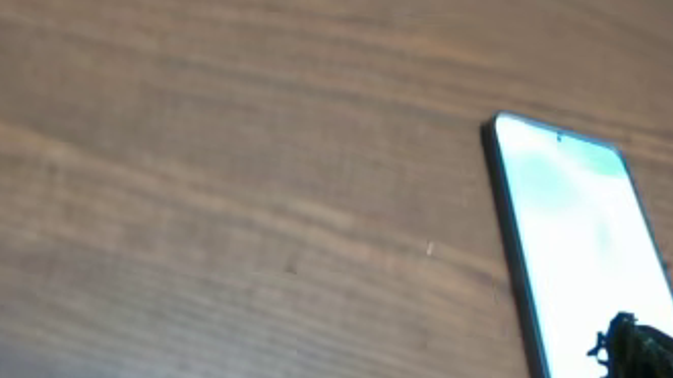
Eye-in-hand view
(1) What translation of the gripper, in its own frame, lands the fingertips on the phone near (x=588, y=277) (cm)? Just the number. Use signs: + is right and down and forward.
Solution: 11.5, 9.7, 13.4
